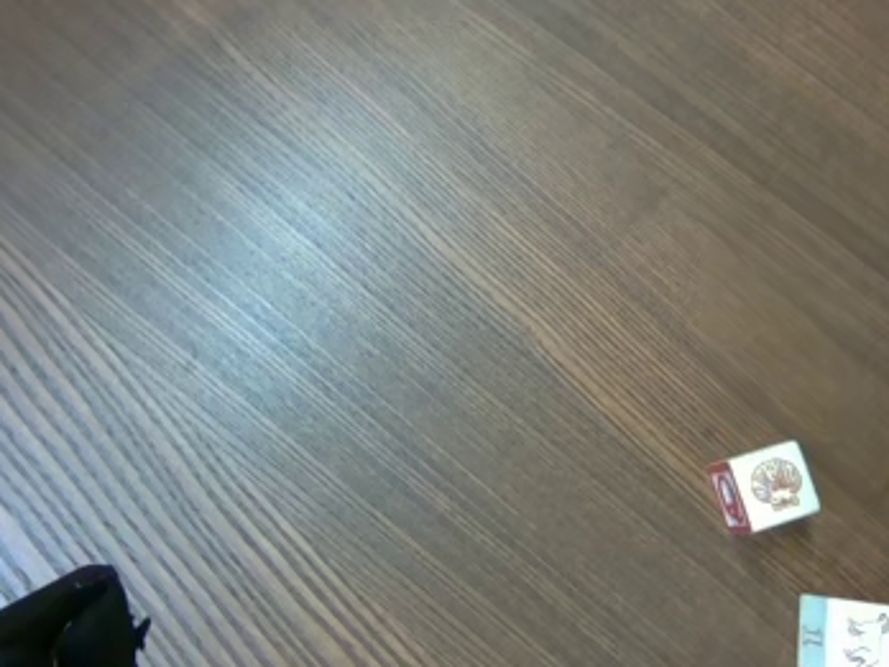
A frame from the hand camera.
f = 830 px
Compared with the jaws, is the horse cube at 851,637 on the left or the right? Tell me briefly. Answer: Right, that's it.
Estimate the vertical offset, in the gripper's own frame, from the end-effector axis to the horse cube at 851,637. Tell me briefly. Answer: Should be 17.7cm down.
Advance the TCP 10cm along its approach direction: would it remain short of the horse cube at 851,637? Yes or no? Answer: yes
